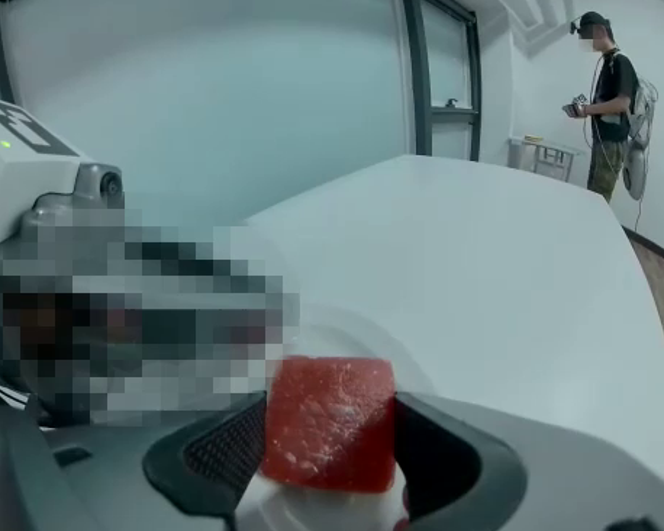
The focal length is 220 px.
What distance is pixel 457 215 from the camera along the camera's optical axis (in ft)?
1.027

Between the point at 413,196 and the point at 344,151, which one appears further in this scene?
the point at 344,151

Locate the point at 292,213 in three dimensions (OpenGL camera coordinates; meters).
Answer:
(-0.070, 0.092, -0.384)

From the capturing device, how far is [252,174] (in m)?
0.773

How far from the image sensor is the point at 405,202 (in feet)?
1.221

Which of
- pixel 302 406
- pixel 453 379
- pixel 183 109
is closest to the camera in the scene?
pixel 302 406

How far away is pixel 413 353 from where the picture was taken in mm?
148

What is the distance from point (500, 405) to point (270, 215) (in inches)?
16.03

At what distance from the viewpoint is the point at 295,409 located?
8.2 centimetres

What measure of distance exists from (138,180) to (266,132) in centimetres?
46.4

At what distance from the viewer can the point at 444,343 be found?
15.0 cm

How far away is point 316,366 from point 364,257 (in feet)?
0.584

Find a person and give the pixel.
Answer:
(608, 102)

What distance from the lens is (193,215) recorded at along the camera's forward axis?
0.690 metres

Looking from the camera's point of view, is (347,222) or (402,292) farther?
(347,222)

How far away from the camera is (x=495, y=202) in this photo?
0.339 meters

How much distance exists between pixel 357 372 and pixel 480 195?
1.418 feet

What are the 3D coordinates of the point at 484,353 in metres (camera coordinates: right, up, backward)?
(0.114, -0.062, -0.136)
